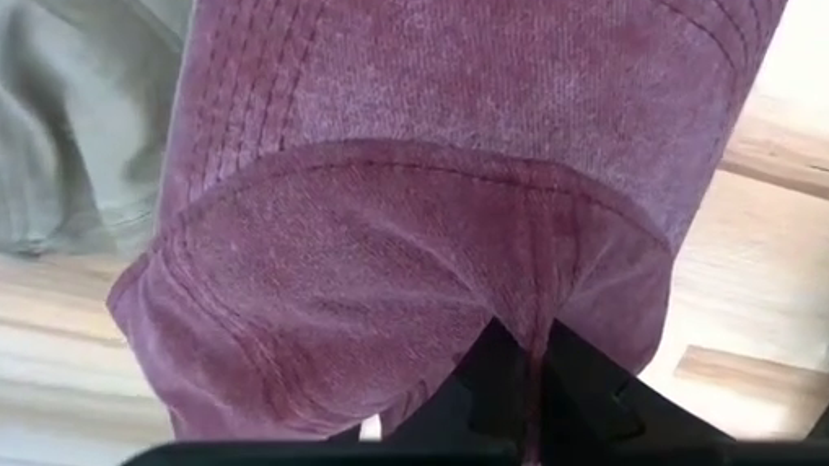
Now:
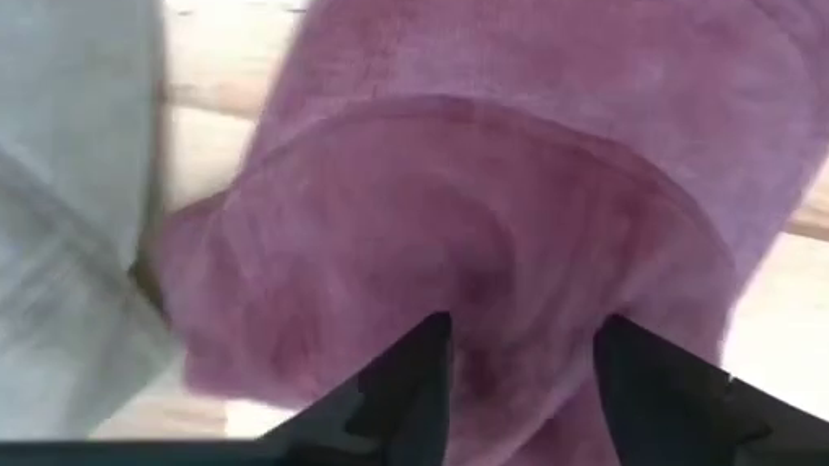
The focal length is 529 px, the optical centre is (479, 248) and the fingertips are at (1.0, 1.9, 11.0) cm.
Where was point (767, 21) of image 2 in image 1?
[673, 15]
